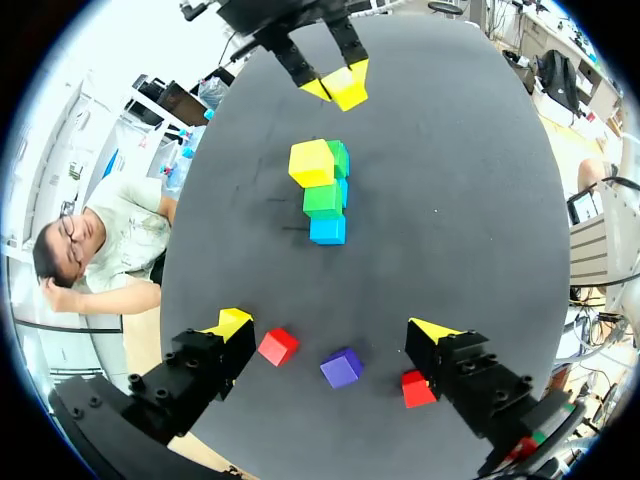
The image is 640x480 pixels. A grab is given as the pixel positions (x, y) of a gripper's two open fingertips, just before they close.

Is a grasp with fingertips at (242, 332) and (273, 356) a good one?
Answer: No

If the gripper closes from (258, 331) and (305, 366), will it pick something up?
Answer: Yes

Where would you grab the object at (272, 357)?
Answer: [[265, 332], [300, 359]]

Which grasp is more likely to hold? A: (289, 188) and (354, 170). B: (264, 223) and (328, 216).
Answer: A

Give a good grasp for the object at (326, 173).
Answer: [[292, 196], [349, 191]]

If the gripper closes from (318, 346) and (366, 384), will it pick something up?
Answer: Yes

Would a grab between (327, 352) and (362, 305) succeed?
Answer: No

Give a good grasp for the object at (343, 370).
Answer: [[325, 381], [365, 345]]

